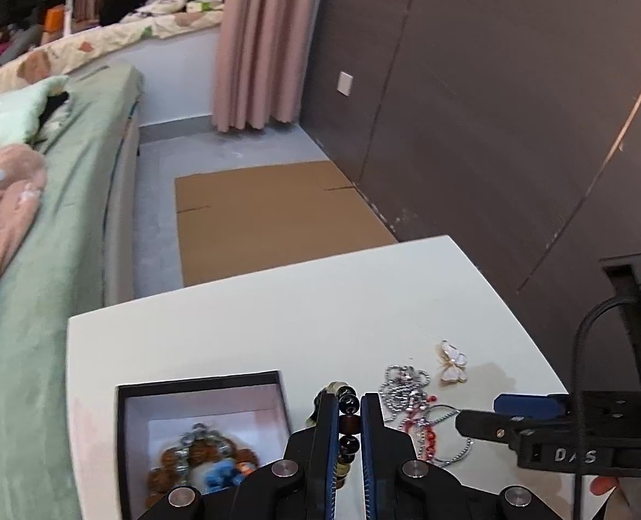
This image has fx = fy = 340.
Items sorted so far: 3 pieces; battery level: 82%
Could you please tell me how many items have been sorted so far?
So far, 3 pieces have been sorted.

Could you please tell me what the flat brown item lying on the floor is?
It is a flattened sheet of cardboard.

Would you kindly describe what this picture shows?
A black gripper is held over a white table with beaded jewellery and an open box on it, with a bed and a pink curtain in the background.

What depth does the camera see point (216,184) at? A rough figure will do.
Maybe 125 cm.

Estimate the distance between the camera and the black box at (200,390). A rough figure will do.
Around 18 cm.

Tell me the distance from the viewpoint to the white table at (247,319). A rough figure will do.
About 29 cm.

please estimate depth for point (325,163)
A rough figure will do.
About 146 cm from the camera.

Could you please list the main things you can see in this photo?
Table, open box, beaded jewellery, gripper, bed, curtain, cardboard

